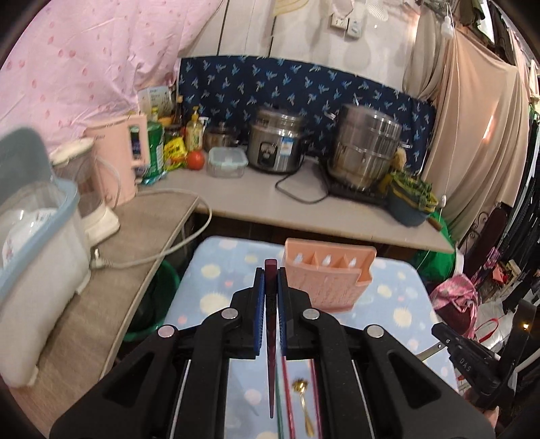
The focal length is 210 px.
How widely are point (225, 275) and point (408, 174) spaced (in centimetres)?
94.7

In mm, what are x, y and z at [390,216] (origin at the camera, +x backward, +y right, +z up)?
(-767, 503, 11)

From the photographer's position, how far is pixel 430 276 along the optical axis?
32.73 inches

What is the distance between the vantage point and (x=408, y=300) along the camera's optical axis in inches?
17.68

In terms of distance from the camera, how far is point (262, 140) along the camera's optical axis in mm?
770

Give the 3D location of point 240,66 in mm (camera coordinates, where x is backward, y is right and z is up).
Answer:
(-820, -149, 753)

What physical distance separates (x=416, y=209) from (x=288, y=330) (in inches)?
31.57

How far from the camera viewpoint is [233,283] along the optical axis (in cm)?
44.7

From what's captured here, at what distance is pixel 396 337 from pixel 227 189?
671mm

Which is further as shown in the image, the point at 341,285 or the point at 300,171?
the point at 300,171

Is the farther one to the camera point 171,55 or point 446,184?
point 446,184

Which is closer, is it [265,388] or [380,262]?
[265,388]

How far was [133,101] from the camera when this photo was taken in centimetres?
64.9

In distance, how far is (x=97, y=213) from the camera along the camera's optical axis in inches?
14.68

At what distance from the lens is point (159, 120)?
0.796 m

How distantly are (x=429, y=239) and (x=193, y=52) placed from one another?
4.965 feet

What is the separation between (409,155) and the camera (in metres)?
0.910
